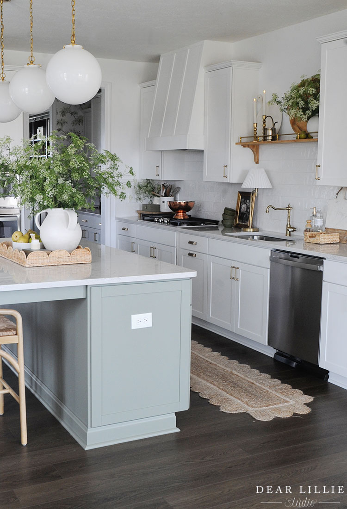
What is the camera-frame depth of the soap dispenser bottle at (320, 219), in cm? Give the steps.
Opposite edges: (318, 209), (319, 231)
True size parallel to the image plane ≈ 17.9 cm
Apparent size = √((319 − 318)² + (231 − 209)²) = 22 px
Focal length ≈ 560 px
Depth = focal length × true size ÷ apparent size = 560 × 17.9 ÷ 22 = 455.6 cm
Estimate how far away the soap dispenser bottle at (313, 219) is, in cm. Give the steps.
Opposite edges: (314, 207), (312, 231)
True size parallel to the image plane ≈ 20.3 cm
Apparent size = √((314 − 312)² + (231 − 207)²) = 24 px
Depth = focal length × true size ÷ apparent size = 560 × 20.3 ÷ 24 = 473.7 cm
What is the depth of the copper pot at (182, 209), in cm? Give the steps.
Opposite edges: (167, 204), (194, 204)
True size parallel to the image plane ≈ 29.5 cm
Apparent size = 194 − 167 = 27 px
Depth = focal length × true size ÷ apparent size = 560 × 29.5 ÷ 27 = 611.9 cm
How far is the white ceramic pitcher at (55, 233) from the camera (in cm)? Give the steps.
Opposite edges: (36, 226), (80, 226)
True size parallel to the image plane ≈ 26.3 cm
Apparent size = 80 − 36 = 44 px
Depth = focal length × true size ÷ apparent size = 560 × 26.3 ÷ 44 = 334.7 cm
